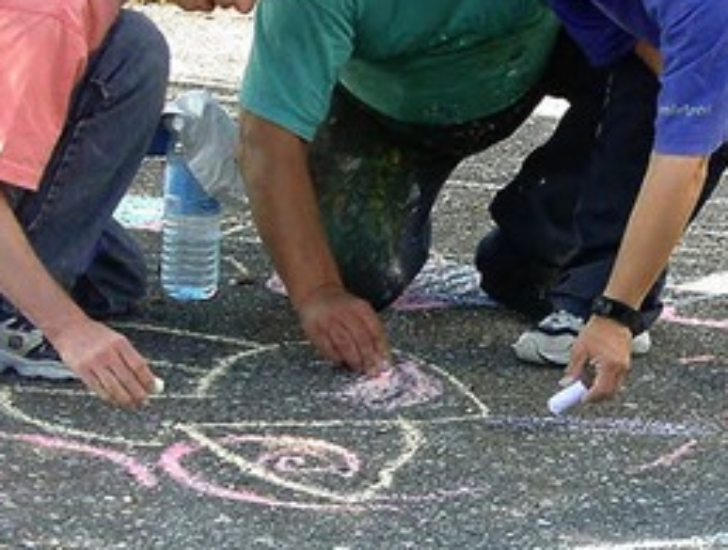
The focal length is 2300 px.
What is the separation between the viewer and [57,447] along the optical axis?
415 centimetres

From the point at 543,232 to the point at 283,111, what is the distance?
88 centimetres

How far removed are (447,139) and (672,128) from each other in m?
1.26

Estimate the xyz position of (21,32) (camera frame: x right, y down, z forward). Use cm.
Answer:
(-61, -43, 415)

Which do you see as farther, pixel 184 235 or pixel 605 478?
pixel 184 235

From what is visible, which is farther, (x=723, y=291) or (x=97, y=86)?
(x=723, y=291)

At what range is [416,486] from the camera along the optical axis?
4033 mm

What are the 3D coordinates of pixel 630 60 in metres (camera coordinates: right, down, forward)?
(0.55, -0.44, 4.73)

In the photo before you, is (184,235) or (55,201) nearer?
(55,201)

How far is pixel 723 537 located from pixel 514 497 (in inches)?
15.2

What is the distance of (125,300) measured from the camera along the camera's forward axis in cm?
510

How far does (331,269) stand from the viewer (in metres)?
4.74

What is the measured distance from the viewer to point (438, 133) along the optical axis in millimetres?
5176

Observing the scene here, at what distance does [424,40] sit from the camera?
15.8 feet

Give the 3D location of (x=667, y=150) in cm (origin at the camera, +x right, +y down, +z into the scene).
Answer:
(53, -22, 400)

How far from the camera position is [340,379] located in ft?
15.3

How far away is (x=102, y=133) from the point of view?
4.51m

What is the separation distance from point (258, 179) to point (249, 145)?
7 centimetres

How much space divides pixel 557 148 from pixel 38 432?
1594 mm

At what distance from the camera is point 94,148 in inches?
178

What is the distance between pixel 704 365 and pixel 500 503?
1.09 m
